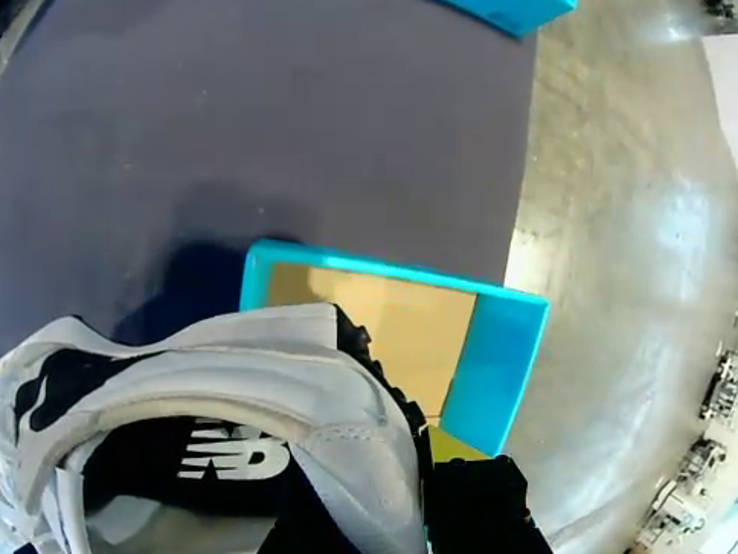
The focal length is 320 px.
### How far off is the spot at pixel (134,315) from whoever took this picture? Use a full sentence.
The distance between the camera and the spot at pixel (134,315) comes out to 32.3 cm.

### Compare the depth of the spot at pixel (674,380) and the spot at pixel (295,211). Which is farther? Use a full sentence.
In this photo, of the spot at pixel (674,380) and the spot at pixel (295,211), the more distant one is the spot at pixel (674,380).

### Which is nearer in depth, the spot at pixel (456,89) or the spot at pixel (564,399)? Use a full sentence.
Looking at the spot at pixel (456,89) and the spot at pixel (564,399), what sits nearer the lens is the spot at pixel (456,89).

### Distance of the spot at pixel (633,309) from the lens? Use a full sentence.
The distance between the camera and the spot at pixel (633,309) comes out to 177.6 cm.

### Is distance camera to the spot at pixel (491,315) smaller than 92 cm?
yes

### Find the distance between the spot at pixel (674,380) and the spot at pixel (295,211). Use a full sentence.
The Euclidean distance from the spot at pixel (674,380) to the spot at pixel (295,211) measures 435.7 cm.

